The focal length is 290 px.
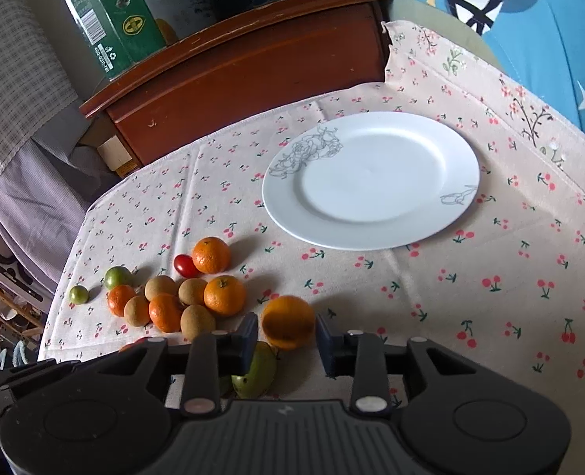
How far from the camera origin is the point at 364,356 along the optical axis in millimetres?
79

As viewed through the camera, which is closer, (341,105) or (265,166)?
(265,166)

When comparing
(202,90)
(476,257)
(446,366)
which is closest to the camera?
(446,366)

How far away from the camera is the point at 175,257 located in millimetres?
282

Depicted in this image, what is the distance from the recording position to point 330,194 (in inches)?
10.39

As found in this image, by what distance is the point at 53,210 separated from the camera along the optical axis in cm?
51.0

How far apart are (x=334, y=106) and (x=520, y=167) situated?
10.51 inches

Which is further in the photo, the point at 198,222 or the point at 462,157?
the point at 198,222

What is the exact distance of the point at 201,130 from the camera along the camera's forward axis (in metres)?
0.431

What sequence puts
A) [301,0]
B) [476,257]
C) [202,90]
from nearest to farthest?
[476,257], [301,0], [202,90]

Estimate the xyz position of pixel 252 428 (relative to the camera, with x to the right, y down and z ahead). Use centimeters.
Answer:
(-0.8, 3.7, 4.8)

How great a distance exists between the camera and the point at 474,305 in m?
0.157

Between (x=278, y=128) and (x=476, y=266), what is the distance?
31.3 cm

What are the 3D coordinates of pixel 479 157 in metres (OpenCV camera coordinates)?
(0.187, -0.082, 0.241)

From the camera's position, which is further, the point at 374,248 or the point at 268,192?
the point at 268,192

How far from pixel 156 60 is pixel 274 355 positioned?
1.297 ft

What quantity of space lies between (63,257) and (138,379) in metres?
0.737

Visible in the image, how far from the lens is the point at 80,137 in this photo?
529 mm

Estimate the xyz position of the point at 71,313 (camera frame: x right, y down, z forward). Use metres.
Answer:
(-0.279, 0.093, 0.282)

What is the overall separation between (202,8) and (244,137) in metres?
0.346

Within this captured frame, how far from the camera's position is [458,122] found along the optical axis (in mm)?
268

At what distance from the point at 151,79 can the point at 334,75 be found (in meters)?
0.273

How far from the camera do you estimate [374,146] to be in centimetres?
29.2
